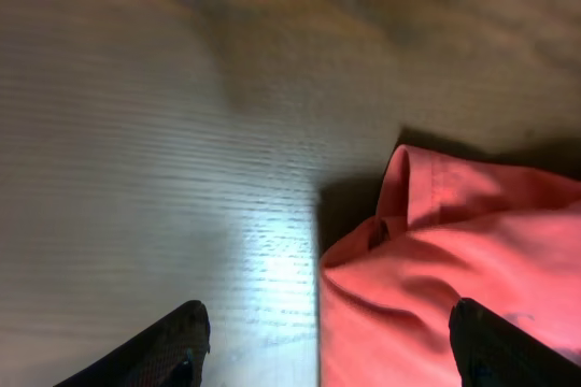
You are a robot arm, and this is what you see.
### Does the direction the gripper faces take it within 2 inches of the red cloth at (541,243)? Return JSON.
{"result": false}

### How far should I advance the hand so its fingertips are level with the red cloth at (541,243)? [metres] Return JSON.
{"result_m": 0.068}

